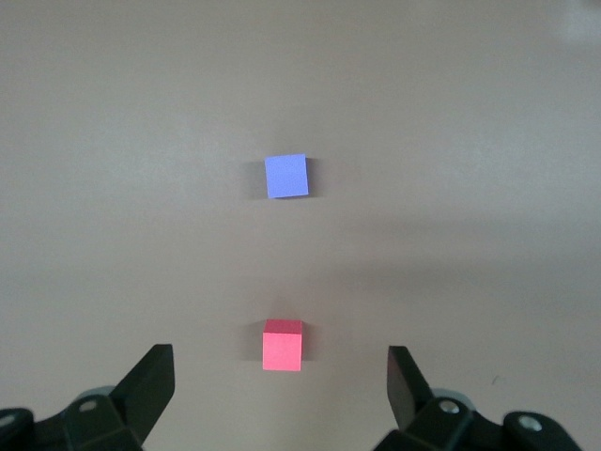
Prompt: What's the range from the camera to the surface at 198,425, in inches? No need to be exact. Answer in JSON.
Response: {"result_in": 25}

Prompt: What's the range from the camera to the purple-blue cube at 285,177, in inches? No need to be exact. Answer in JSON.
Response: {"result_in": 21}

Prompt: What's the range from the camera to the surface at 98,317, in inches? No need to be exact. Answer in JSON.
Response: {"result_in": 24}

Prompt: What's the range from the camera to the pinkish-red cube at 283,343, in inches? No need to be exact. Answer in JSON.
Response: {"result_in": 22}

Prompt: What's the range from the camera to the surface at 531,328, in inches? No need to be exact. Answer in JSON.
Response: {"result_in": 25}

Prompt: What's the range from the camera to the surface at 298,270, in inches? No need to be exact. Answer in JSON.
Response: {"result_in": 24}

